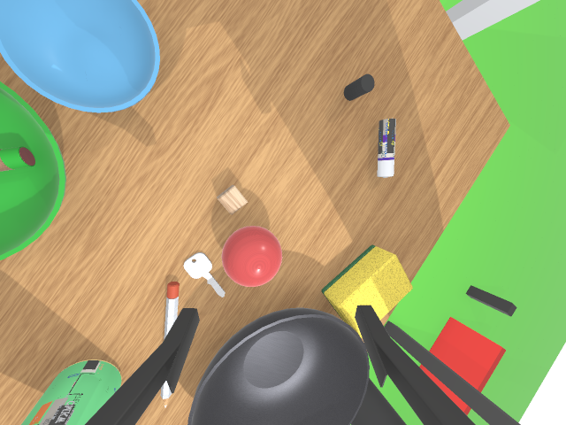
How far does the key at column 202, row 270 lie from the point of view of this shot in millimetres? 223 millimeters
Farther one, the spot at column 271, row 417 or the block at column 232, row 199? The spot at column 271, row 417
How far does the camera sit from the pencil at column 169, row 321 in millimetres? 214 millimeters
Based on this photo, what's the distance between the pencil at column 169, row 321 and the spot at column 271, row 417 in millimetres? 178 millimeters
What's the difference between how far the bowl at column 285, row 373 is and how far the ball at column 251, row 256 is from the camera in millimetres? 94 millimeters
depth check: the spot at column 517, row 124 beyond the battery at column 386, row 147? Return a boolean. True
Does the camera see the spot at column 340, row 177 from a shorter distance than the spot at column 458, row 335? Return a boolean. True
